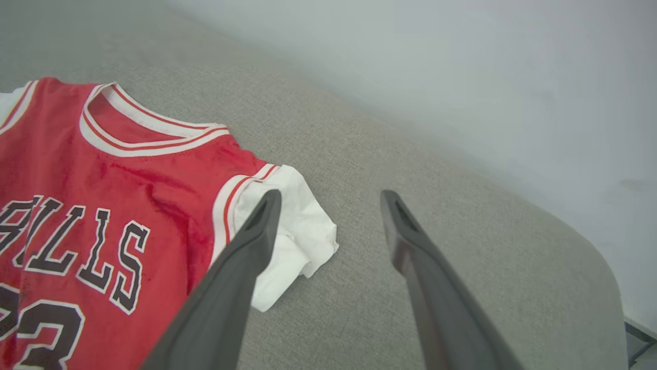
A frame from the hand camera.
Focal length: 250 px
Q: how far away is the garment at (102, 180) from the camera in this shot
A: ~8.9 inches
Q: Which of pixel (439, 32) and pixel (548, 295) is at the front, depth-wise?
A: pixel (548, 295)
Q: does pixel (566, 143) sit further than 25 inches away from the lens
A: no
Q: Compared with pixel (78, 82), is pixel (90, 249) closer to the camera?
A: yes
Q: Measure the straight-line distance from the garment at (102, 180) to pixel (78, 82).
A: ~6.1 inches
